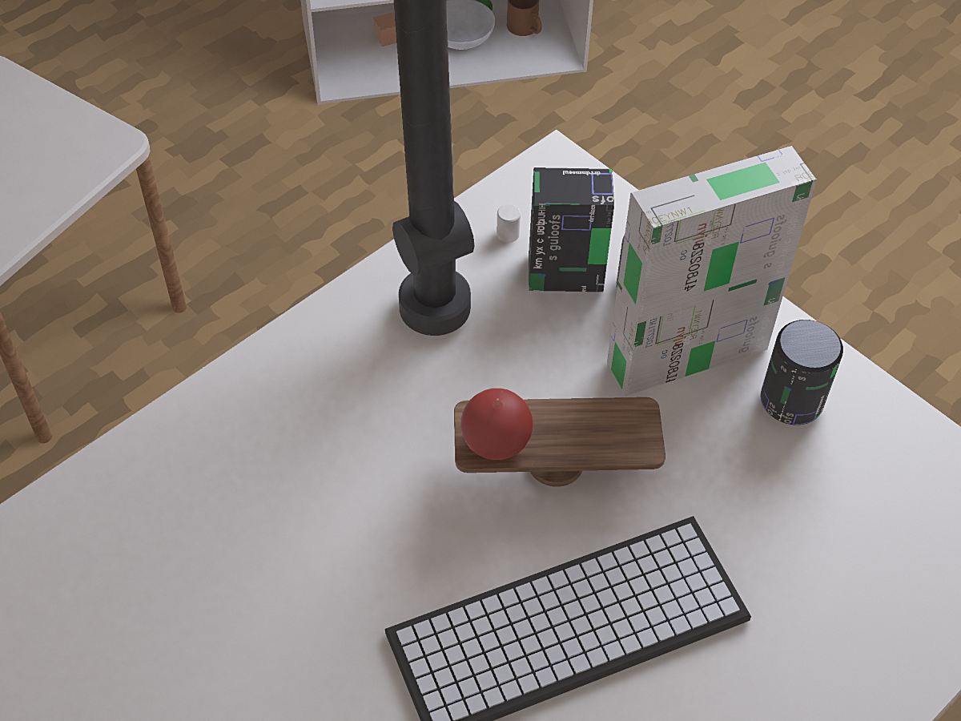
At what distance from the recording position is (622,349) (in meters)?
1.606

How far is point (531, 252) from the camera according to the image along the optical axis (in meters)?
1.680

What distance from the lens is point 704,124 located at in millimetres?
3170

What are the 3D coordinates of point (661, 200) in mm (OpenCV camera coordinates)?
(184, -163, 1433)

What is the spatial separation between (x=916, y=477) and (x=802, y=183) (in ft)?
1.230

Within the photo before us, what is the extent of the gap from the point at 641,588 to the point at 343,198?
1.717m

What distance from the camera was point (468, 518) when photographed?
5.068 feet

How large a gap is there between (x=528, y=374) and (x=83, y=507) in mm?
526

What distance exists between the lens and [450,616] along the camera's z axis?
57.30 inches

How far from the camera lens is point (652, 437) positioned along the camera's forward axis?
5.038 feet

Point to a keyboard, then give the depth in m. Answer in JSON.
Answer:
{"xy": [566, 626], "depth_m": 1.451}

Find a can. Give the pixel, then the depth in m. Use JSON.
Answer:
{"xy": [801, 372], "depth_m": 1.540}

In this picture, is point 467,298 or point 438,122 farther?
point 467,298

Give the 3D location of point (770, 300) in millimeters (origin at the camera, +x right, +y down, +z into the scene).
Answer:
(329, -68, 1603)

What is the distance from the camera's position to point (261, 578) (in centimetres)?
149.8

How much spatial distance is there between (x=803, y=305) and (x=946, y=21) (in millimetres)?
997

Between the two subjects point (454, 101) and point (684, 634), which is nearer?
point (684, 634)

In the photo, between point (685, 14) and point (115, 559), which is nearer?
point (115, 559)

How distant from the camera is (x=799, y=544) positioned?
1530mm
